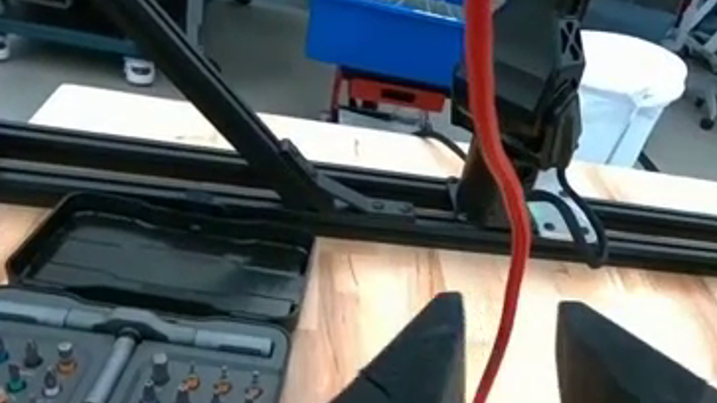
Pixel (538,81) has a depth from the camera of 0.40 metres.
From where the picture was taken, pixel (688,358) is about 0.41 metres away.
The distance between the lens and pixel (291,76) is 2.48 metres.
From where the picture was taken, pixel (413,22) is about 1.79 metres away.
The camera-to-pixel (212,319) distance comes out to 0.36 metres.
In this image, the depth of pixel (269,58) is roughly 2.59 metres.
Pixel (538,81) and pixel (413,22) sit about 1.45 metres from each other.
